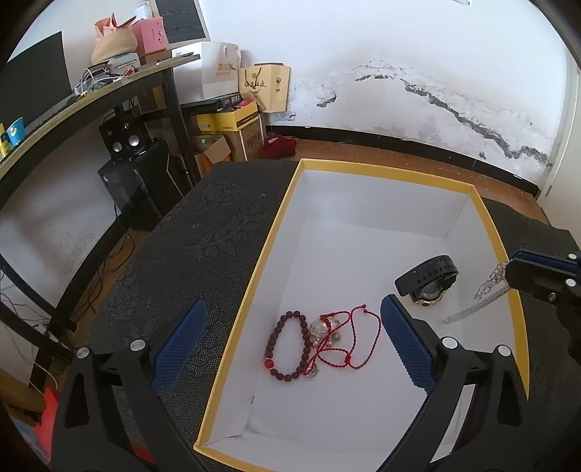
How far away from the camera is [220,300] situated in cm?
26.2

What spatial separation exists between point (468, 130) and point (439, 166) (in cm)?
36.9

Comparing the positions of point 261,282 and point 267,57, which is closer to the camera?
point 261,282

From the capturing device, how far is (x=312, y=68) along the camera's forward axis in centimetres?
113.8

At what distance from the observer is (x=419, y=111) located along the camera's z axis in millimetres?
1116

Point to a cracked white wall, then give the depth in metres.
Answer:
[435,84], 0.930 metres

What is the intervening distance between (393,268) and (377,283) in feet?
0.111

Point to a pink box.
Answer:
(150, 34)

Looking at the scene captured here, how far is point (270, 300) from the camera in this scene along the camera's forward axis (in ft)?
0.675

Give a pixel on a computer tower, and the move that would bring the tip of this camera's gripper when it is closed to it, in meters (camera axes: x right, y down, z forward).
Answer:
(141, 186), offset (-0.626, -0.242, 0.632)

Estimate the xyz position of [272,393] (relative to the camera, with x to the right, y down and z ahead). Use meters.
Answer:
(-0.019, 0.158, 0.181)

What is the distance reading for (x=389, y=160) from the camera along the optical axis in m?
1.308

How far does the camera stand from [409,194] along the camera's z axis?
0.848ft

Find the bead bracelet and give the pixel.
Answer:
[287, 345]

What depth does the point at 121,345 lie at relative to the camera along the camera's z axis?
0.210 m

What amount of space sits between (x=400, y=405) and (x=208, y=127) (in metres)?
1.366

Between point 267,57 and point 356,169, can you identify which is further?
point 267,57

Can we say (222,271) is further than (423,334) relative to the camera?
Yes

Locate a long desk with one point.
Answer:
(108, 95)

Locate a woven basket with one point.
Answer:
(113, 47)

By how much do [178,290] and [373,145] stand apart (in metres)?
1.536

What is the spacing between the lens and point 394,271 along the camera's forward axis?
0.266m

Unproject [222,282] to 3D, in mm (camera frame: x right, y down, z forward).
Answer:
(-90, 62, 280)
